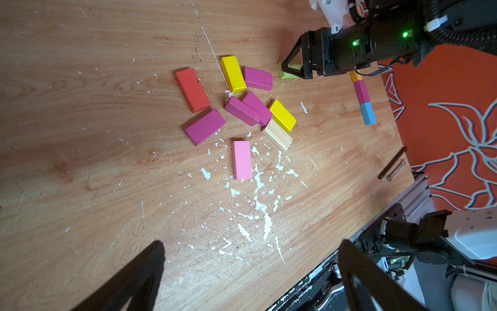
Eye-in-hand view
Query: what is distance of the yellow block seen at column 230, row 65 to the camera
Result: 30.5 cm.
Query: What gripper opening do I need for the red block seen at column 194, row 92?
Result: 3.1 cm.
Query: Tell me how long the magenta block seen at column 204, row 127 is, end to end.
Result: 6.0 cm.
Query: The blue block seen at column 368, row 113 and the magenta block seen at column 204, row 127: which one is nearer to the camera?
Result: The magenta block.
